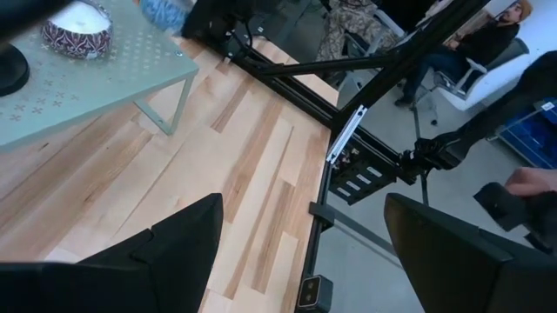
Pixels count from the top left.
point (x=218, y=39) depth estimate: 710 millimeters
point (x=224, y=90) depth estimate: 690 millimeters
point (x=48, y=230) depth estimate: 352 millimeters
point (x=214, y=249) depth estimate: 97 millimeters
